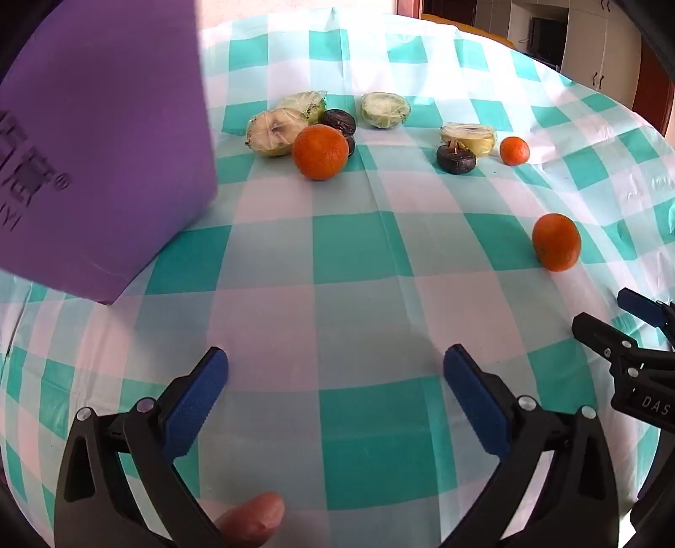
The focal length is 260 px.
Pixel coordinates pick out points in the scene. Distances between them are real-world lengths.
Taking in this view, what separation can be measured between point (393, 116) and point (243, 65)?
0.217 metres

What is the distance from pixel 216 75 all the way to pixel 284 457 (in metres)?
0.412

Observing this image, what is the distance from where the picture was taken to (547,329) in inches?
4.67

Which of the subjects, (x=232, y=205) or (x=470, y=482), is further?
(x=232, y=205)

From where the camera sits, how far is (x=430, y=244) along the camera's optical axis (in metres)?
0.159

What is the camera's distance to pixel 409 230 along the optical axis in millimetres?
166

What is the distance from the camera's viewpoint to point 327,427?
0.317 feet

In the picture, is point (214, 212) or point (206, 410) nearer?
point (206, 410)

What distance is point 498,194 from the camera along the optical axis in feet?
0.652

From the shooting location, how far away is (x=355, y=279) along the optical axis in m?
0.143

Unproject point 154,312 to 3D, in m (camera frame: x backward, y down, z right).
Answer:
(-0.128, 0.021, -0.110)

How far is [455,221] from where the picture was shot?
173 millimetres

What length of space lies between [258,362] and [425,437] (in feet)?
0.274

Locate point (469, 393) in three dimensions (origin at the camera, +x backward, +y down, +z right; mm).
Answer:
(-80, 43, 49)

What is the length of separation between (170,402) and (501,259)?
19.5 centimetres

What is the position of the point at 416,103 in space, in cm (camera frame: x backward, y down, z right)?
(-27.9, -23.2, 10.6)

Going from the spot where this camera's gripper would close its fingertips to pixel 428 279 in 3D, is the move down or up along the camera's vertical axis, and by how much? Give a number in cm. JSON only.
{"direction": "up", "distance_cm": 3.4}

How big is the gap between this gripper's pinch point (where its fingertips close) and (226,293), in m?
0.067

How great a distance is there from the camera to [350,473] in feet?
0.277

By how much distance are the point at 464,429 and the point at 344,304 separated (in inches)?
3.41

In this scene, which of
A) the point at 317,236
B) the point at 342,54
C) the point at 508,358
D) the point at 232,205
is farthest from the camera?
the point at 342,54

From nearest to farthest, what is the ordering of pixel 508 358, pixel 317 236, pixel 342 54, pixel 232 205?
pixel 508 358 → pixel 317 236 → pixel 232 205 → pixel 342 54

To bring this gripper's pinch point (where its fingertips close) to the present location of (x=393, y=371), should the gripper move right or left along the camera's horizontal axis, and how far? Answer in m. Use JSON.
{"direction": "right", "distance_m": 0.026}

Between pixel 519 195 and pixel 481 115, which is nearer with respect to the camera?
pixel 519 195

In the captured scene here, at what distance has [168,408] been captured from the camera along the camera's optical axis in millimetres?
61

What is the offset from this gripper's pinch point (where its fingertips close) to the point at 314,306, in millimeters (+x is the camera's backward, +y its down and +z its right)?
(-2, -20, -11)

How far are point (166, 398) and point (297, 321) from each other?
0.074 metres
